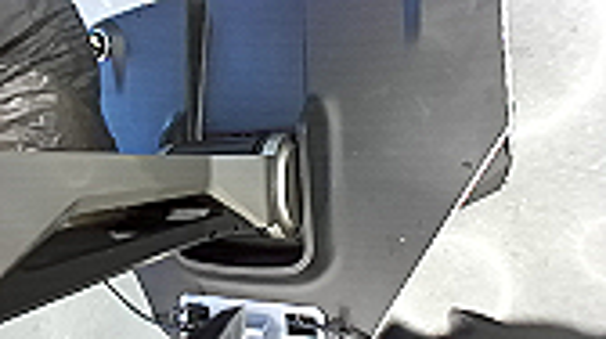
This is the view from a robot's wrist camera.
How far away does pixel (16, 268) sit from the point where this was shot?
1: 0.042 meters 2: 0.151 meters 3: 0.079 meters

2

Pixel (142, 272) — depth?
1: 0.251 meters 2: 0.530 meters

2

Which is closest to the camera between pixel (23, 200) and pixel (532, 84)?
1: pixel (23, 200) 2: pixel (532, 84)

1

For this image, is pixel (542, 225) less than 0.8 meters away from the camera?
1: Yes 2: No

1

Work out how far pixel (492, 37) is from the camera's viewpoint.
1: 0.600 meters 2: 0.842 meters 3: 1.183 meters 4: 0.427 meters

4

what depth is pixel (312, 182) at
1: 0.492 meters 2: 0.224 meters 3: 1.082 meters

1

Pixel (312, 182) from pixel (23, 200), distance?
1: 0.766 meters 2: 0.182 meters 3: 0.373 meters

3

